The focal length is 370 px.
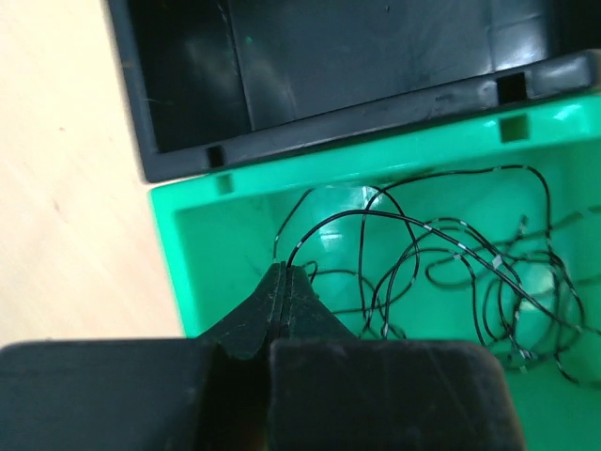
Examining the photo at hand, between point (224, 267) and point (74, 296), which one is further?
point (74, 296)

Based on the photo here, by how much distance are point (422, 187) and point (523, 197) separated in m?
0.041

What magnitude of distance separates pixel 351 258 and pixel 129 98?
12.0 centimetres

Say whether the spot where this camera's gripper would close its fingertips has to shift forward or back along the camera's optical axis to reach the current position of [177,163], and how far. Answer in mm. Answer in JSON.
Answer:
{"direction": "back", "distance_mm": 30}

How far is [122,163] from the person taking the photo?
23.2cm

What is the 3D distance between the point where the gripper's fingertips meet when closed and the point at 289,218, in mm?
48

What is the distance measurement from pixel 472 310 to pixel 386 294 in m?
0.040

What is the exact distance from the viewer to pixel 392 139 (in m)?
0.096

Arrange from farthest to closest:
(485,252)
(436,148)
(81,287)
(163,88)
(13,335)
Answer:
(13,335), (81,287), (485,252), (163,88), (436,148)

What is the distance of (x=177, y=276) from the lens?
0.133 metres

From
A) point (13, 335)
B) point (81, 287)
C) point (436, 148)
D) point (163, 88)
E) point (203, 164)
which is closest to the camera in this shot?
point (436, 148)

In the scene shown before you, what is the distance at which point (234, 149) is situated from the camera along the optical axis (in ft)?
0.365

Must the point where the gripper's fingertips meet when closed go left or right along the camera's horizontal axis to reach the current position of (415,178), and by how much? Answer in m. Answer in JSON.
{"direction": "right", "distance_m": 0.057}

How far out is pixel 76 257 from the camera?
0.878 ft

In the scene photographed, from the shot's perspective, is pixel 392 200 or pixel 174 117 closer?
pixel 174 117

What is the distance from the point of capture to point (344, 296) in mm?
191

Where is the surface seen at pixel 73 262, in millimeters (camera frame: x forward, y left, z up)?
(270, 170, -24)

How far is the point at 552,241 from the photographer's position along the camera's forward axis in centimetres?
15.2

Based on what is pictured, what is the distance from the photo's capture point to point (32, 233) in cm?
28.0

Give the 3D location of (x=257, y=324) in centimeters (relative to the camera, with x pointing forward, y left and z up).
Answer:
(8.6, 1.1, -2.2)

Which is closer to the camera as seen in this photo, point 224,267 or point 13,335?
point 224,267

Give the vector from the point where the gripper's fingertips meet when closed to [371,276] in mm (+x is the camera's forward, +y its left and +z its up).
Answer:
(35, -40, -7)

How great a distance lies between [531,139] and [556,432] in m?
0.107

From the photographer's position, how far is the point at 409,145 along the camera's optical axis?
3.73 inches

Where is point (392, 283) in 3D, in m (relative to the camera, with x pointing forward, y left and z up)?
(0.178, -0.043, -0.025)

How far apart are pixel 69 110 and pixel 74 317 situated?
0.155 m

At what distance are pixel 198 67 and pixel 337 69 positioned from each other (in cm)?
6.3
